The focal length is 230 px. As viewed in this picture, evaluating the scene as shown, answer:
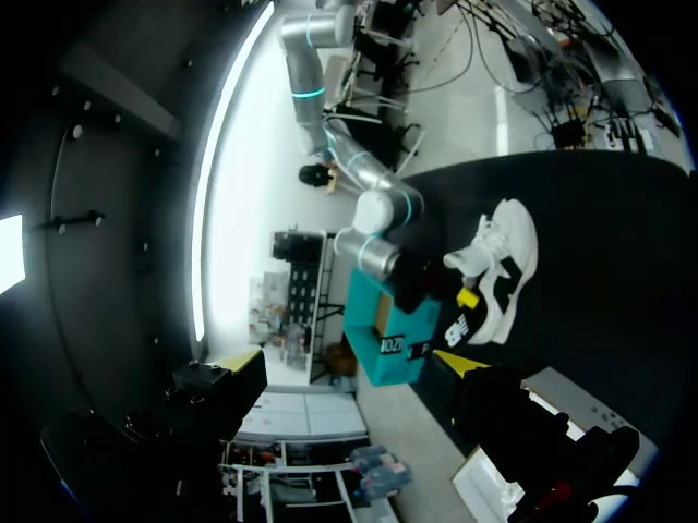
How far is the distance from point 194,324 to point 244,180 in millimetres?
2191

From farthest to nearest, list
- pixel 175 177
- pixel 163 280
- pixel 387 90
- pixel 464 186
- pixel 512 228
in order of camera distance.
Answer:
pixel 387 90, pixel 163 280, pixel 175 177, pixel 464 186, pixel 512 228

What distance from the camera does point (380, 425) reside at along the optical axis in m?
2.351

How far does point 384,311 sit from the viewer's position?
3.067 feet

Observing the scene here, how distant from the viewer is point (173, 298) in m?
2.714

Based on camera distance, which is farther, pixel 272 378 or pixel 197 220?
pixel 272 378

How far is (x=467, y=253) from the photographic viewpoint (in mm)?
351

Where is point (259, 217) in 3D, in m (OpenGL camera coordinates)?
(-1.305, 0.727, -3.050)

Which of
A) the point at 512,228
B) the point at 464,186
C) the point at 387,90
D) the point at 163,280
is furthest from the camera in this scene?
the point at 387,90

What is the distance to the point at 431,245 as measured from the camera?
26.57 inches

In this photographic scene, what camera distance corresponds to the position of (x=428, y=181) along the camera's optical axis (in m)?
0.710

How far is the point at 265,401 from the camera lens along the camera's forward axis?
2821mm

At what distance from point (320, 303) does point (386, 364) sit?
3057mm

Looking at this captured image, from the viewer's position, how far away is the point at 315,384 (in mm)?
3318

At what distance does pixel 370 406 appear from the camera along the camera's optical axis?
269.8cm

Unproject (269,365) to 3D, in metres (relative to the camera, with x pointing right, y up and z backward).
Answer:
(-1.373, -1.660, -3.508)

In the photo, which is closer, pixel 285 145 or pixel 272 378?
pixel 285 145

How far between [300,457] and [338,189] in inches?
153.50

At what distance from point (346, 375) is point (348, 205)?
8.596ft

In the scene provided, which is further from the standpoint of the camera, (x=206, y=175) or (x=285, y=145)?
(x=285, y=145)

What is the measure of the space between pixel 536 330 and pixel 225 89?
3.694m

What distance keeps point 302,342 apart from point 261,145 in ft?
10.093

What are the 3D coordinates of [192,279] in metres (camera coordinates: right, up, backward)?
(-2.111, -0.150, -2.555)
